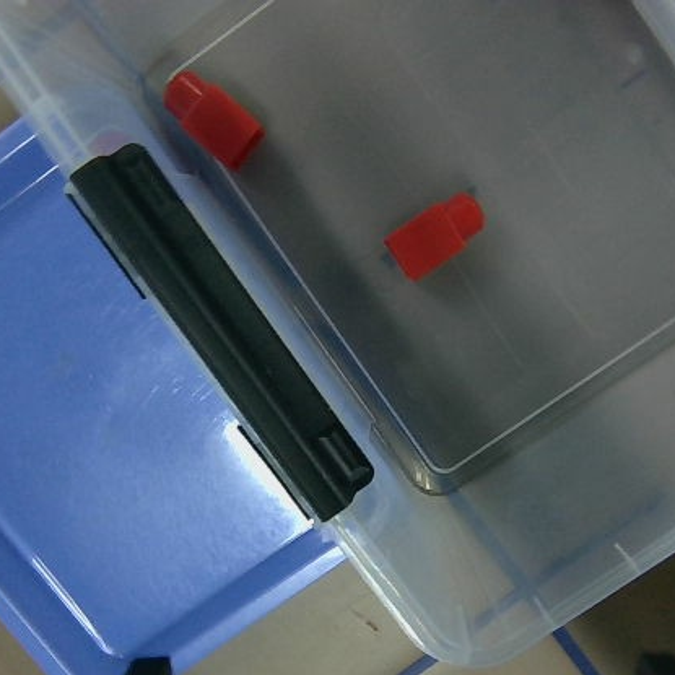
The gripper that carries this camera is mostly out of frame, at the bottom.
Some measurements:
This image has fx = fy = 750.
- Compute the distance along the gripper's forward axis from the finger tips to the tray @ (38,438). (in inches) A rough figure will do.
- I'd say 13 in.
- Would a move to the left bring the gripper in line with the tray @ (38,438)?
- Yep.
